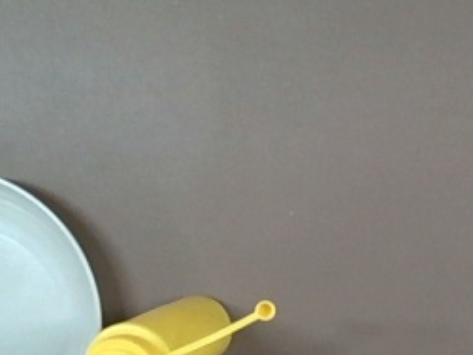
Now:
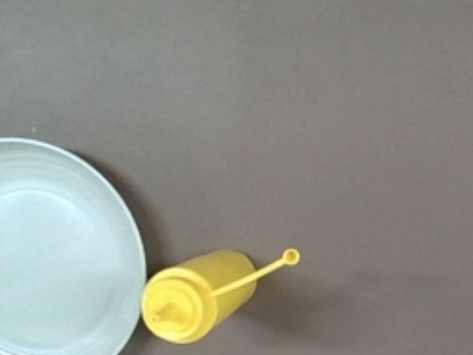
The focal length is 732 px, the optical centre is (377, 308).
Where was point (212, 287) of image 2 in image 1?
[169, 348]
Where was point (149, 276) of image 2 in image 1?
[99, 331]
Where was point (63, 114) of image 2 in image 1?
[8, 139]
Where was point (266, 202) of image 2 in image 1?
[243, 242]
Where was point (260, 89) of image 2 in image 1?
[237, 111]
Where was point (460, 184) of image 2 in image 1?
[468, 220]
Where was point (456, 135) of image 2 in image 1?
[464, 163]
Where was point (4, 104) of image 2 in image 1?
out of view
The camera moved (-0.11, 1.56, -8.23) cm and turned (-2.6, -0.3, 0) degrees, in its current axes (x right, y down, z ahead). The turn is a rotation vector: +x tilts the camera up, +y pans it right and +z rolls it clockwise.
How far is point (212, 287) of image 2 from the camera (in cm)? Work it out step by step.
Same point in image 1: (169, 348)
Lens distortion: small
With the camera's turn undone = (169, 348) rotated by (2.6, 0.3, 0) degrees = (173, 315)
Disparity in x = 173 - 212 = -39 px
Pixels from centre = 173 - 377 = -204 px
Depth = (focal length * move right - pixels from centre * move ahead) / disparity = (732 * (-0.11) - (-204) * (-8.23)) / (-39) = (-80.52 - 1678.92) / (-39) = -1759.44 / (-39) = 45.1 cm
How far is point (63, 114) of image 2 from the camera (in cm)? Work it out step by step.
Same point in image 1: (8, 139)
Lens distortion: small
With the camera's turn undone = (8, 139) rotated by (2.6, 0.3, 0) degrees = (9, 104)
Disparity in x = 9 - 63 = -54 px
Pixels from centre = 9 - 377 = -368 px
Depth = (focal length * move right - pixels from centre * move ahead) / disparity = (732 * (-0.11) - (-368) * (-8.23)) / (-54) = (-80.52 - 3028.64) / (-54) = -3109.16 / (-54) = 57.6 cm
